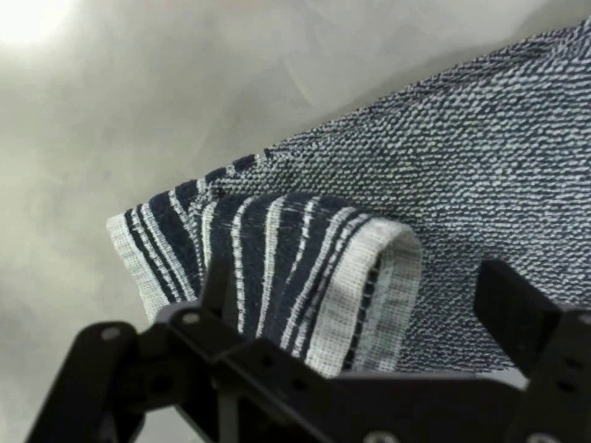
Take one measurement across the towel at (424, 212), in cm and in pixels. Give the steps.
True span ≈ 16.6 cm
Edges: (379, 100), (489, 370)
Apparent span = √((489 - 379)² + (370 - 100)²) = 292 px
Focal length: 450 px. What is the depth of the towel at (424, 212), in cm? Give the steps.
Distance = focal length × true span / apparent span = 450 × 16.6 / 292 = 25.6 cm
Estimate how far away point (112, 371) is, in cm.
9.5
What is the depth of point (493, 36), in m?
0.233
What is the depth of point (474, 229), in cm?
24.2
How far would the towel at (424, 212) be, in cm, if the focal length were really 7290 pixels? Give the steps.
Distance = focal length × true span / apparent span = 7290 × 16.6 / 292 = 414.4 cm
